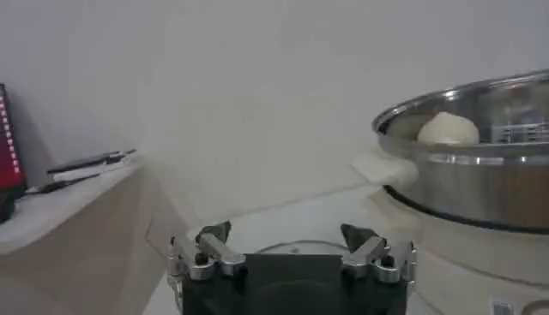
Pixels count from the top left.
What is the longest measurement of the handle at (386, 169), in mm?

68 millimetres

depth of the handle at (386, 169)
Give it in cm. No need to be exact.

28 centimetres

